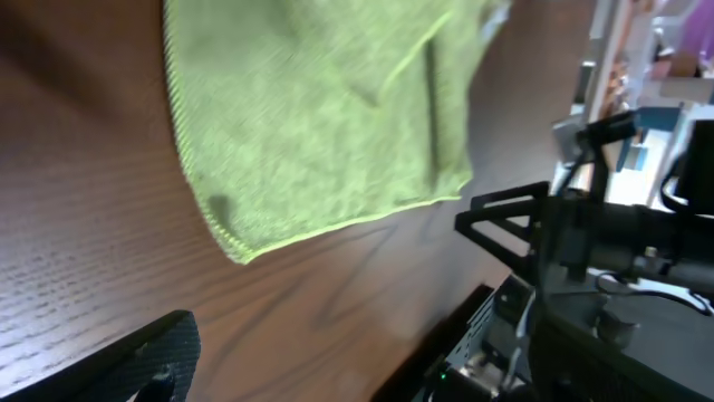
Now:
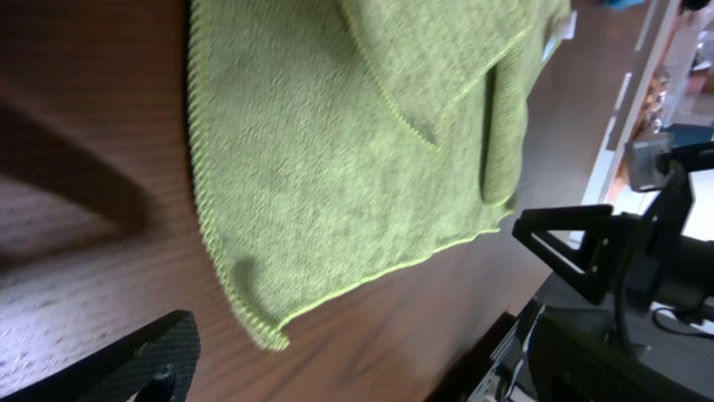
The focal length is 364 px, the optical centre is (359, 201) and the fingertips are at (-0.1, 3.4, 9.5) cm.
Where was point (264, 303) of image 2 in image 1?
[239, 234]
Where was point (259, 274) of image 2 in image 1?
[232, 209]
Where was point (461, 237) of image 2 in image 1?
[420, 200]
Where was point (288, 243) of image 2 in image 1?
[255, 187]
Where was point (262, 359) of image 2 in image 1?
[242, 289]
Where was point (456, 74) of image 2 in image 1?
[392, 51]
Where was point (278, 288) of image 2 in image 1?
[249, 225]
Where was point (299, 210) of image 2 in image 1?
[262, 160]
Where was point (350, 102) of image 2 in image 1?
[299, 72]
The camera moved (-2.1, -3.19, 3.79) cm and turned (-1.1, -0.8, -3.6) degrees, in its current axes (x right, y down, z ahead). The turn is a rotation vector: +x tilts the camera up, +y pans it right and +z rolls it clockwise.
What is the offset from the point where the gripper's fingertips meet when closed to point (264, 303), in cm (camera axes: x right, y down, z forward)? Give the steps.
In image 1: (239, 234)
Lens distortion: small
Corrected for the turn = (239, 234) rotated by (1.1, 0.8, 3.6) degrees = (243, 219)
Shift in y = 219 - 303 = -84 px
Pixels from centre = 219 - 201 = 18 px
Depth = (focal length · move down - pixels from centre · move ahead) / shift = (364 · (-3.19) - 18 · 3.79) / (-84) = (-1161.16 - 68.22) / (-84) = -1229.38 / (-84) = 14.6 cm
Right of the camera = (x - centre x) · depth / focal length = (264 - 359) · 14.6 / 364 = -3.8 cm
Down from the camera = (y - centre y) · depth / focal length = (303 - 201) · 14.6 / 364 = 4.1 cm
From the fingertips = (right, down, depth) - fingertips = (-3.8, 4.1, 14.6) - (-0.1, 3.4, 9.5) = (-3.7, 0.7, 5.1) cm
Is that point where the fingertips would close? no
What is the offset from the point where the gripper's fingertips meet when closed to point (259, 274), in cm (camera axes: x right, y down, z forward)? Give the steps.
In image 1: (232, 209)
Lens distortion: small
Corrected for the turn = (232, 209) rotated by (1.1, 0.8, 3.6) degrees = (238, 194)
Shift in y = 194 - 274 = -80 px
Pixels from centre = 194 - 201 = -7 px
Depth = (focal length · move down - pixels from centre · move ahead) / shift = (364 · (-3.19) - (-7) · 3.79) / (-80) = (-1161.16 - (-26.53)) / (-80) = -1134.63 / (-80) = 14.2 cm
Right of the camera = (x - centre x) · depth / focal length = (259 - 359) · 14.2 / 364 = -3.9 cm
Down from the camera = (y - centre y) · depth / focal length = (274 - 201) · 14.2 / 364 = 2.8 cm
From the fingertips = (right, down, depth) - fingertips = (-3.9, 2.8, 14.2) - (-0.1, 3.4, 9.5) = (-3.8, -0.6, 4.7) cm
Is that point where the fingertips would close? no
